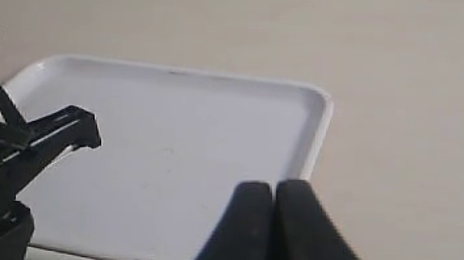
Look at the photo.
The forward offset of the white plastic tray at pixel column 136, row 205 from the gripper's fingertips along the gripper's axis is 0.24 meters.
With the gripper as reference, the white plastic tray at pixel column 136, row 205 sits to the left.
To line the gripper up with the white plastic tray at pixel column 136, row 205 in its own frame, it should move 0.08 meters left and 0.16 meters down.
